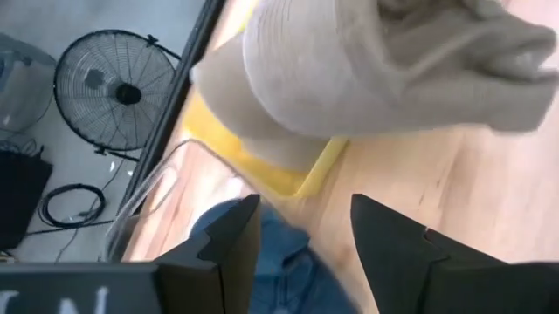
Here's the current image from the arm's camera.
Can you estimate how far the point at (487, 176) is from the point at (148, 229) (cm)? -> 43.8
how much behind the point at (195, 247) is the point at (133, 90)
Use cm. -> 129.5
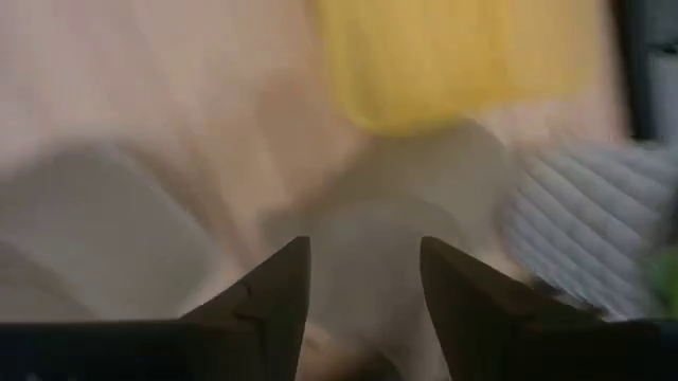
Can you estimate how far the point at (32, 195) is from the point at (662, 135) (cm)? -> 56.0
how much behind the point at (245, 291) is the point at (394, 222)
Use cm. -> 22.5
